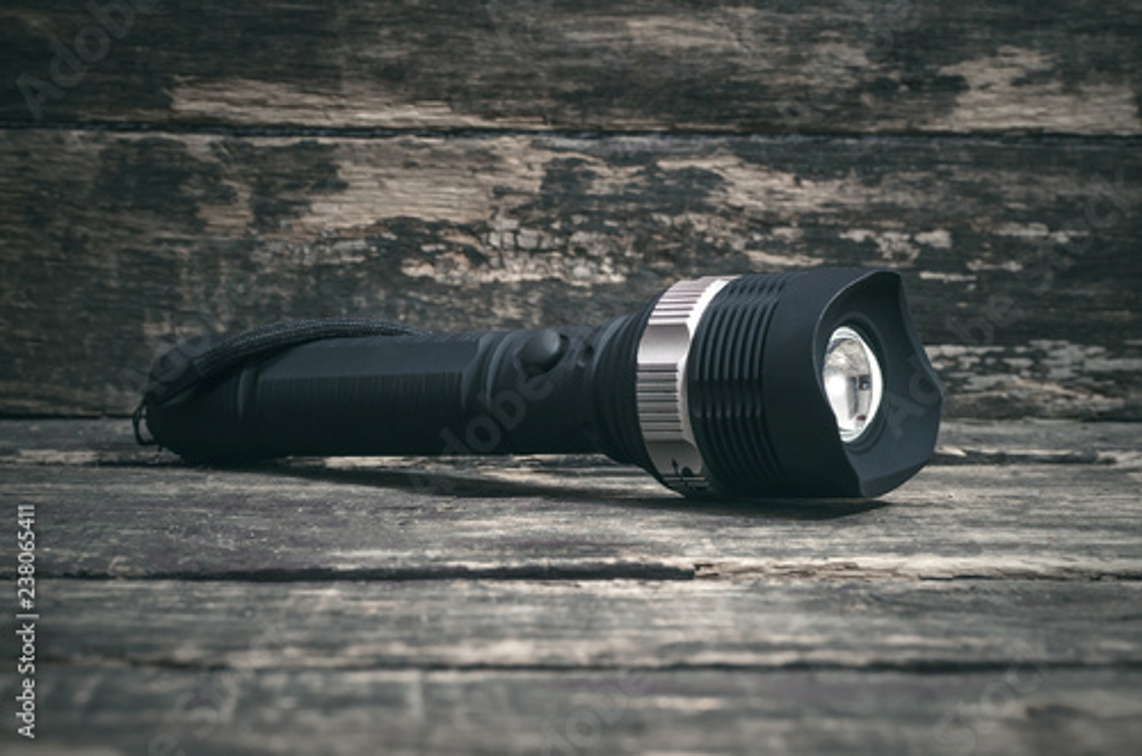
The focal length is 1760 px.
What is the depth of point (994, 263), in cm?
41.9
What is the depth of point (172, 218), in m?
0.420
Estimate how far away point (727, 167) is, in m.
0.418
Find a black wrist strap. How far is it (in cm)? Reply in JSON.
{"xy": [243, 352], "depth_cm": 34.6}
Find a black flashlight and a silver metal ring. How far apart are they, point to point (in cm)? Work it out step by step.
Black flashlight: pixel (597, 387), depth ≈ 30.6 cm
Silver metal ring: pixel (672, 382), depth ≈ 29.1 cm
Difference across the image ≈ 1.2 cm
Depth difference = 30.6 - 29.1 = 1.5 cm
Straight-line distance = √(difference across the image² + depth difference²) = √(1.2² + 1.5²) = 1.9 cm
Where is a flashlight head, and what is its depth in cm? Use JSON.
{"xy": [786, 387], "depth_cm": 28.0}
